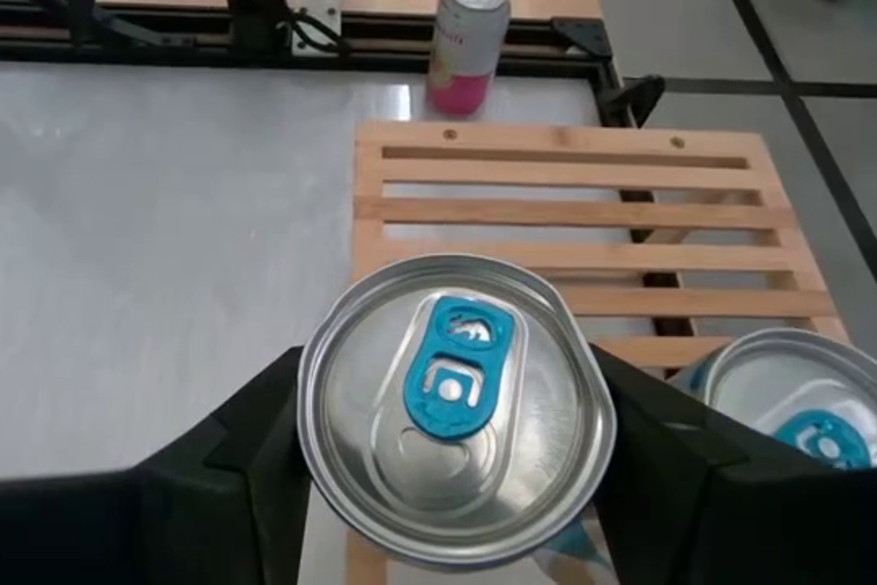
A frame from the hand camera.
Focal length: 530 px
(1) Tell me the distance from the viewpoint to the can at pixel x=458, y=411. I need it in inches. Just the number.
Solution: 3.4
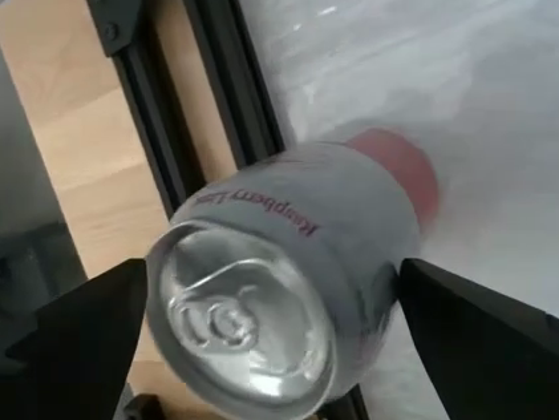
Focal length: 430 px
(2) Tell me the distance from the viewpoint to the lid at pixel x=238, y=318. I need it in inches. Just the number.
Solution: 3.8
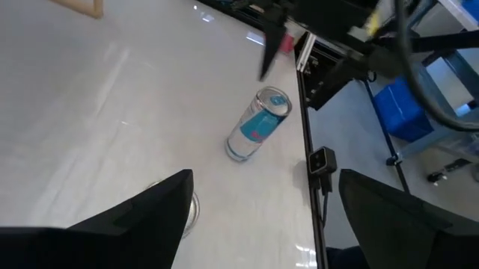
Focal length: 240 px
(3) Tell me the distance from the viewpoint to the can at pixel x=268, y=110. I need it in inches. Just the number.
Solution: 12.5
